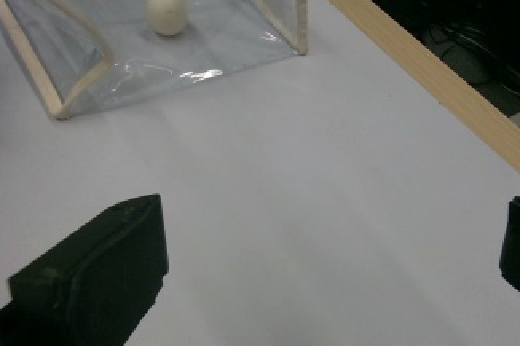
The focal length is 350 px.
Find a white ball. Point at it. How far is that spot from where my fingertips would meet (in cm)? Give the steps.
Where the fingertips would meet: at (331, 206), depth ~ 11.2 cm
White ball: at (165, 15), depth ~ 33.9 cm
Ahead = object depth - fingertip depth = 33.9 - 11.2 = 22.7 cm
Right of the fingertips ~ -14.6 cm
Down from the fingertips ~ -17.5 cm
Total distance = sqrt(ahead**2 + right**2 + down**2) = sqrt(22.7**2 + (-14.6)**2 + (-17.5)**2) = 32.2 cm
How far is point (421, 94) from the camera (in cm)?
38.0
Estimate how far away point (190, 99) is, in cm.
31.1
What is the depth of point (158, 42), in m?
0.344
